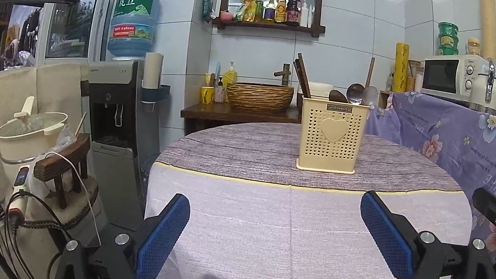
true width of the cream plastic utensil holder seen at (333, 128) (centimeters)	13.2
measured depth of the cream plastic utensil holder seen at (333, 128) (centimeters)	42.4
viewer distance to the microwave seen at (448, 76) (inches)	32.9
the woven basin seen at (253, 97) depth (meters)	1.049
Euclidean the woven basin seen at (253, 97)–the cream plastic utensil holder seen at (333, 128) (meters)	0.688
